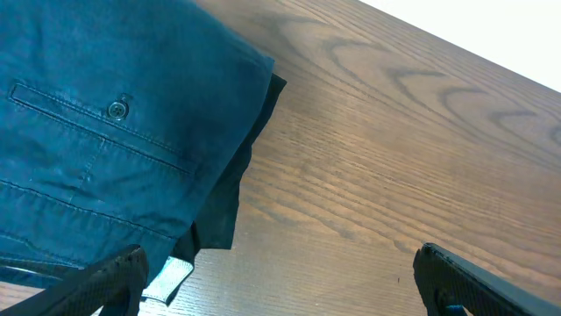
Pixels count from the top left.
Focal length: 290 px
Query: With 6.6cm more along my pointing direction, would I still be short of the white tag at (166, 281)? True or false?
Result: True
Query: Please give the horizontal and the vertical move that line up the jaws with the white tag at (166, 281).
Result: Left 10.6cm; down 14.3cm
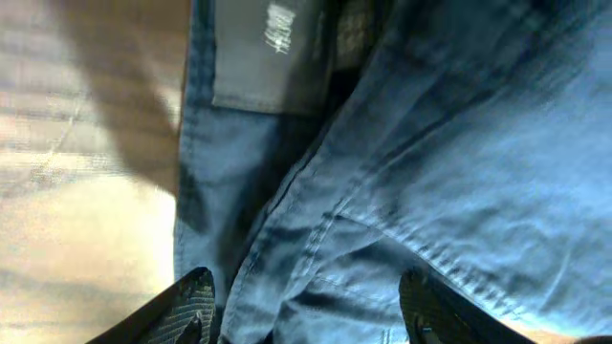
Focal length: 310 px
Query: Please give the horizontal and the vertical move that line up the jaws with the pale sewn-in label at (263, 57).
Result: Left 1.1cm; up 6.3cm
